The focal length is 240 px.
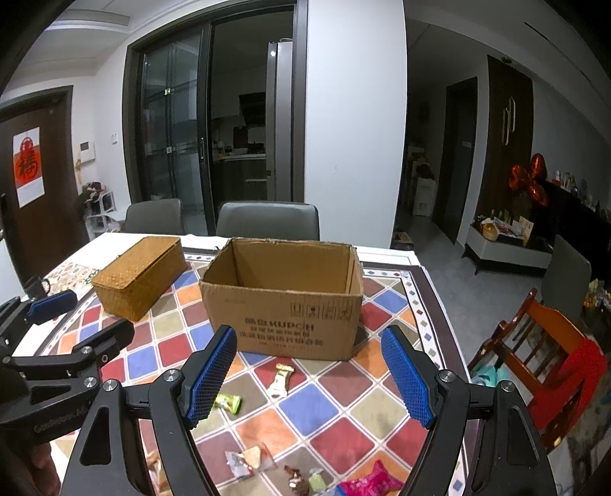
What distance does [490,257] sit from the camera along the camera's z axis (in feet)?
5.845

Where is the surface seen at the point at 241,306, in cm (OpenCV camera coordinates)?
(-9.5, 6.1, 31.8)

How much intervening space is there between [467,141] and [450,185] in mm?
720

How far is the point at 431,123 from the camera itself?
9.508 feet

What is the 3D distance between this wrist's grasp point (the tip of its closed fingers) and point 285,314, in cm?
19.5

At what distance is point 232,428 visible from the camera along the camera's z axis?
26.1cm

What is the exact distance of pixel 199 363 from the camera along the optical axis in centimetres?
7.9

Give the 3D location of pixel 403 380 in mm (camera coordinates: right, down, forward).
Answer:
(36, 45, 77)

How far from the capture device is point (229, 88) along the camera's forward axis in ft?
9.037

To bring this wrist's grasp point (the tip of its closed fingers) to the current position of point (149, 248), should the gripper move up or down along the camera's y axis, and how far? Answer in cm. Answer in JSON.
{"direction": "up", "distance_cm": 7.6}

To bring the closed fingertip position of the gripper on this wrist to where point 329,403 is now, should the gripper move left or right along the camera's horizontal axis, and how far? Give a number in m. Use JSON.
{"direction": "right", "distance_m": 0.029}

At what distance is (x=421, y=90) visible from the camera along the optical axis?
273.7cm

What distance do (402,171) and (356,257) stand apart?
45.79 inches

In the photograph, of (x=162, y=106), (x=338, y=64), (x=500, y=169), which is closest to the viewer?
(x=338, y=64)

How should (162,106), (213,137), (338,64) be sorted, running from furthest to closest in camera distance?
(213,137), (162,106), (338,64)

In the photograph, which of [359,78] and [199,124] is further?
[199,124]

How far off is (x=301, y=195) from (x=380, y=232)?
567mm

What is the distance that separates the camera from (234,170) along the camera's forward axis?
3.298m

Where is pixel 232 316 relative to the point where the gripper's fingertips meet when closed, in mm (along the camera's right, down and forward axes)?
(-115, 43, 203)

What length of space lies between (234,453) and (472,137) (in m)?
3.039

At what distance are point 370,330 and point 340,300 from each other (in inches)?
7.13

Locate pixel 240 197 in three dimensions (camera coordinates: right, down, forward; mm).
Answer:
(-1076, -1030, 3491)

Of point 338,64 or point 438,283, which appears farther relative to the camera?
point 438,283

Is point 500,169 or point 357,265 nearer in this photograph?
point 357,265

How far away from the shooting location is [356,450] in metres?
0.237

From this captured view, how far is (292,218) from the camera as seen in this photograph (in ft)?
2.584

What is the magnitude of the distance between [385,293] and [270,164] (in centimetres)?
141.4
